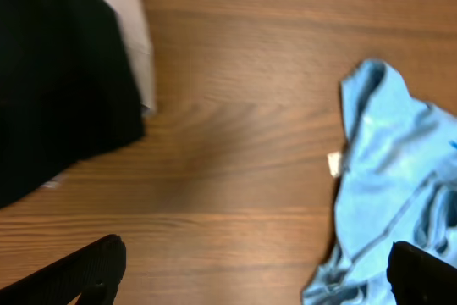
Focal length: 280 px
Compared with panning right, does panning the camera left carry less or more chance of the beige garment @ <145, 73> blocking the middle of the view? more
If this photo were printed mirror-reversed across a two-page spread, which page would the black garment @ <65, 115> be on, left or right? right
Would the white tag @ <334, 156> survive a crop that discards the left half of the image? yes
